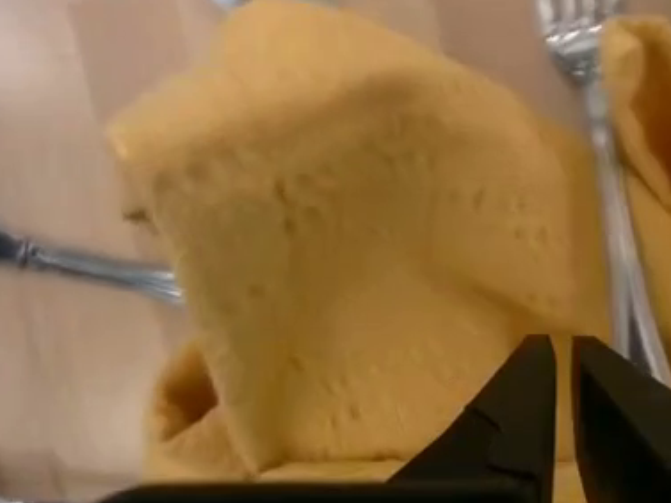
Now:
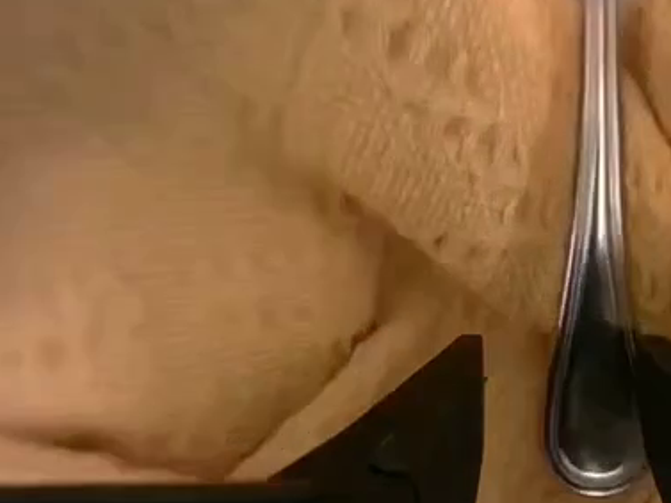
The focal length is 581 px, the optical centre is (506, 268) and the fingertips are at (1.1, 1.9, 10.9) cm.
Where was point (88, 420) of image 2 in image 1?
[379, 446]
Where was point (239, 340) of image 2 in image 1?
[443, 387]
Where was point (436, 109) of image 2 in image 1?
[508, 227]
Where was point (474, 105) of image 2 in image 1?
[527, 219]
